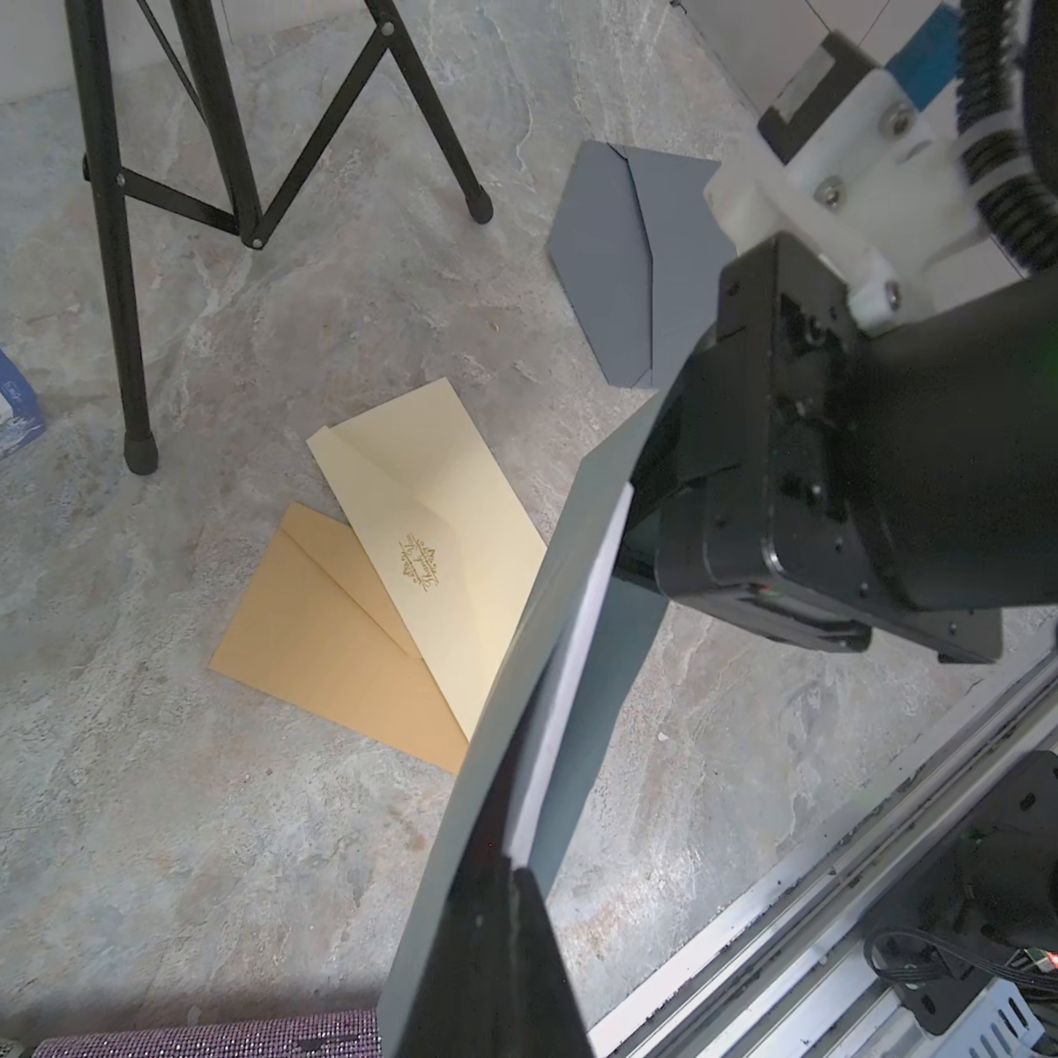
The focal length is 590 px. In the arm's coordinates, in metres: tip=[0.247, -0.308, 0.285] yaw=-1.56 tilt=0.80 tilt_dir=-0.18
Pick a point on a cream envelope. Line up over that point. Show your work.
Cream envelope: at (439, 519)
Where the gripper would land: (413, 797)
Gap right in the image ≈ 0.010 m
Gap up in the image ≈ 0.161 m
Image right, in the arm's axes = (cos(yaw), sin(yaw)) = (cos(-1.56), sin(-1.56)) = (0.011, -1.000)
Image up, in the arm's axes = (-sin(yaw), cos(yaw)) = (1.000, 0.011)
Move = gap right × image right + gap up × image up = 0.010 × (0.011, -1.000) + 0.161 × (1.000, 0.011) = (0.161, -0.008) m
Target = tip + move = (0.247, -0.308) + (0.161, -0.008) = (0.408, -0.316) m
Length of the move = √(0.161² + (-0.008)²) = 0.161 m
Already lined up (within 0.02 m)? 0.161 ≥ 0.02, so no
